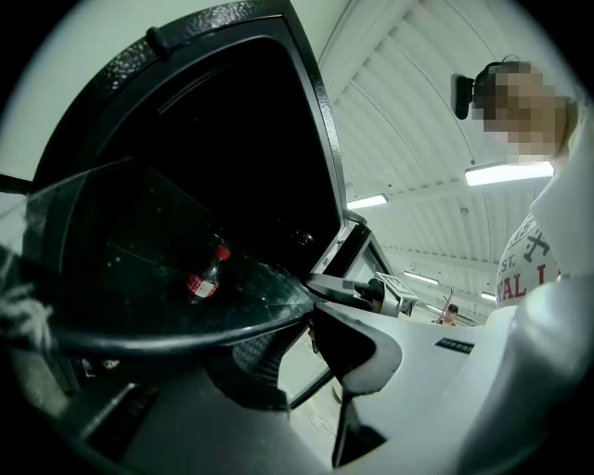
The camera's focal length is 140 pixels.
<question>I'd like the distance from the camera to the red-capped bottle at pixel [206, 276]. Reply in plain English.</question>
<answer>Measured from the camera, the red-capped bottle at pixel [206, 276] is 0.212 m away.</answer>
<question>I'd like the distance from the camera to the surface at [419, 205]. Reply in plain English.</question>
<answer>Measured from the camera, the surface at [419, 205] is 2.033 m away.</answer>
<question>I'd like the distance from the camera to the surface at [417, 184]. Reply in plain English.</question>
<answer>Measured from the camera, the surface at [417, 184] is 1.778 m away.</answer>
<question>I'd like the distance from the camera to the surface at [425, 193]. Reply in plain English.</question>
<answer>Measured from the camera, the surface at [425, 193] is 1.671 m away.</answer>
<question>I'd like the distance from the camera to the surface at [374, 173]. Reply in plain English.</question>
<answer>Measured from the camera, the surface at [374, 173] is 2.310 m away.</answer>
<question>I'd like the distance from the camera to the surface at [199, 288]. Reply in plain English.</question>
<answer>Measured from the camera, the surface at [199, 288] is 0.199 m away.</answer>
